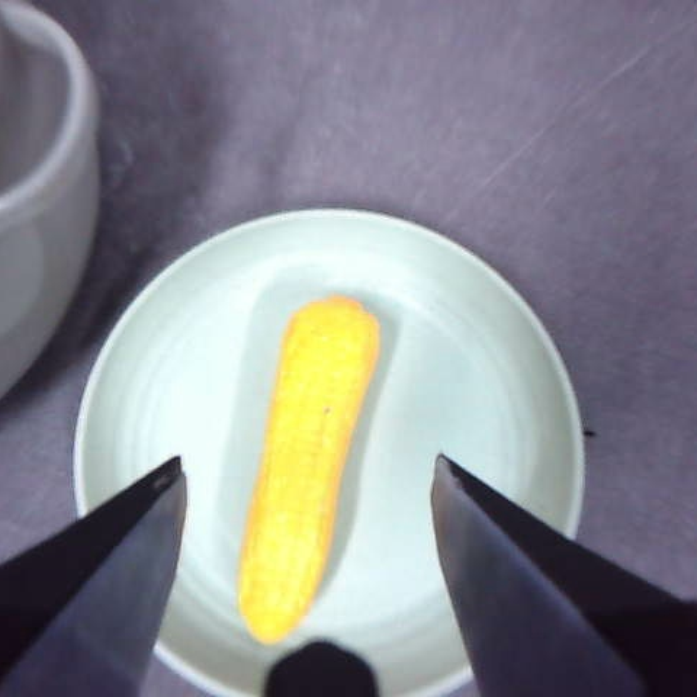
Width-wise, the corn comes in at 30 mm.
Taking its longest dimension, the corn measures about 131 mm.
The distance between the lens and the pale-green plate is 279 mm.
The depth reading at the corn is 242 mm.
